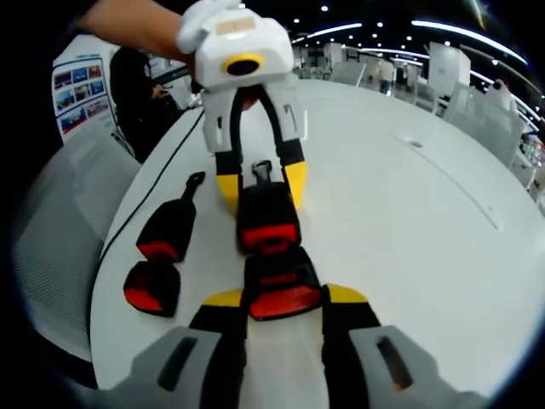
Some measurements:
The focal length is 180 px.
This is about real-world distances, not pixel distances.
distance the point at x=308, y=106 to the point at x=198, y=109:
56.7 centimetres
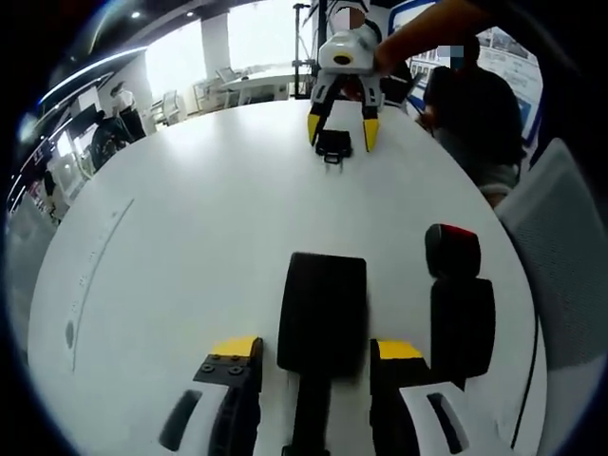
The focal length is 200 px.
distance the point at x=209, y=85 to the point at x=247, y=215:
392.7 centimetres
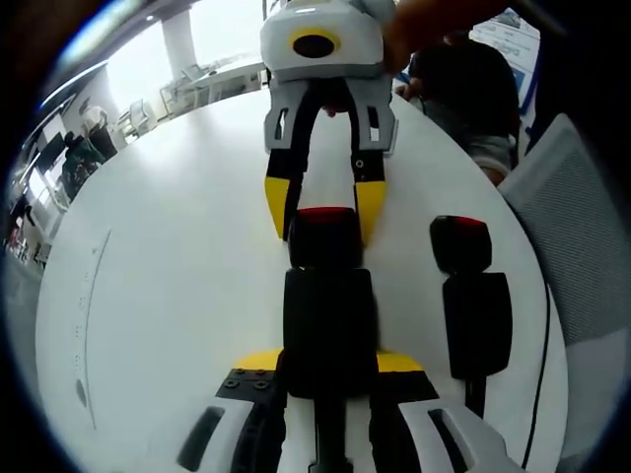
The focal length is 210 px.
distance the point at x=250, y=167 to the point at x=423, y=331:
23.8 centimetres
